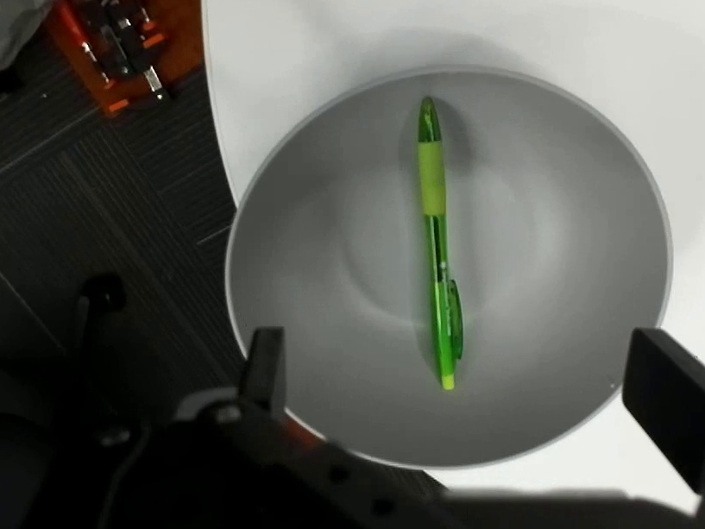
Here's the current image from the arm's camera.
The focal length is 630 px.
Find the depth of the green pen at <446, 324>. About 30.0cm from the camera.
Find the depth of the bowl at <557, 218>. About 28.7cm from the camera.
Compared to 13cm, is the bowl at <557, 218> wider? Yep.
